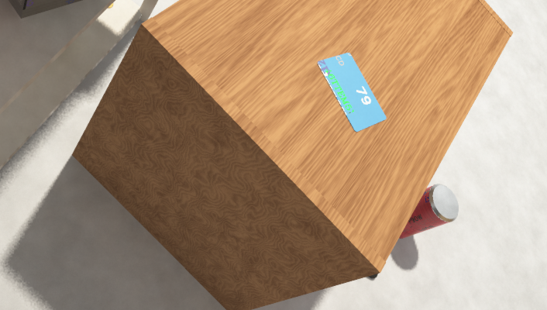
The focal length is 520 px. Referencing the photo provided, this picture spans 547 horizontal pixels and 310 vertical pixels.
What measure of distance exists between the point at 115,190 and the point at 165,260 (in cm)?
11.8

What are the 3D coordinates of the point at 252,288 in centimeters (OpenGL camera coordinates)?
(-2.7, -16.7, -65.9)

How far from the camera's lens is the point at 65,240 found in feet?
2.191

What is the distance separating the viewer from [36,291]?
0.630 m

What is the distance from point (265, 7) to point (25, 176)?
381 mm

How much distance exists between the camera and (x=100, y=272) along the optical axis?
0.675m

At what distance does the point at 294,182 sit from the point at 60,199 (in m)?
0.361

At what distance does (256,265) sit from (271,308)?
190 millimetres

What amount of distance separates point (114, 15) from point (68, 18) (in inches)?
11.31

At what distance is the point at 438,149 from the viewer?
60.5 centimetres

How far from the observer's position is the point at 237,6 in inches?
20.85

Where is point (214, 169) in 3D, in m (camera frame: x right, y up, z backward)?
(-0.061, -0.015, -0.541)

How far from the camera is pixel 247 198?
54.1cm

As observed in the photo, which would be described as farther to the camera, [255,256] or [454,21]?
[454,21]

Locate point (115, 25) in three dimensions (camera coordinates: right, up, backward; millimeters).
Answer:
(-246, 201, -807)

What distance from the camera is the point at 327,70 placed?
56.0 cm

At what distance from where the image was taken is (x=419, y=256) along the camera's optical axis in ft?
3.180

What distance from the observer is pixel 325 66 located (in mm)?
561

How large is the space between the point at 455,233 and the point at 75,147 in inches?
28.72
